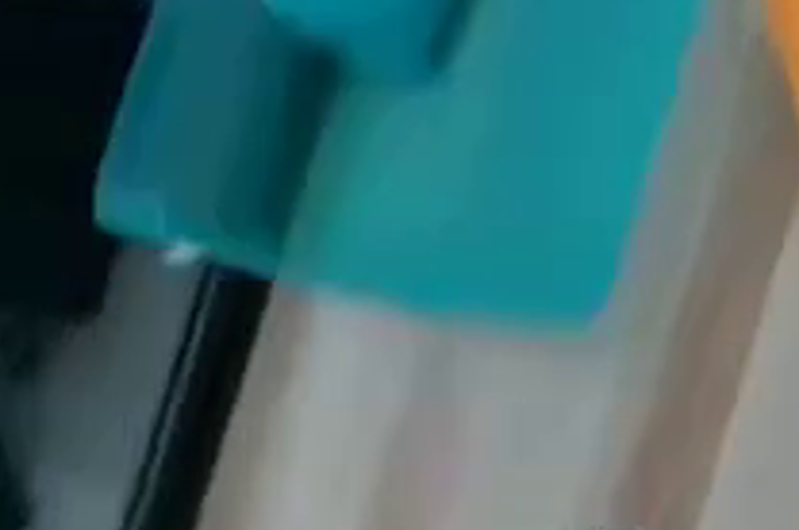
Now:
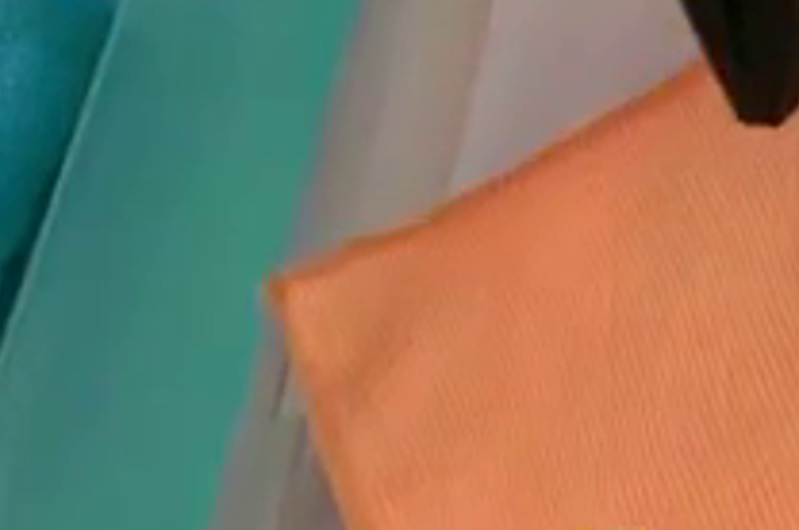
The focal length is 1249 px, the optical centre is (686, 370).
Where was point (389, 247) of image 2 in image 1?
out of view
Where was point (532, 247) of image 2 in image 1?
out of view
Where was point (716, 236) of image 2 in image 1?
out of view
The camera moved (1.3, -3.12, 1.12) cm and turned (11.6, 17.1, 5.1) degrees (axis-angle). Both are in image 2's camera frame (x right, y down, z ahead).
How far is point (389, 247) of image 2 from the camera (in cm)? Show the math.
Match in image 1: out of view, so can't triangulate
Depth ≈ 30.6 cm
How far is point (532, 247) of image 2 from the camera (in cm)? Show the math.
Match in image 1: out of view, so can't triangulate
Depth ≈ 28.6 cm
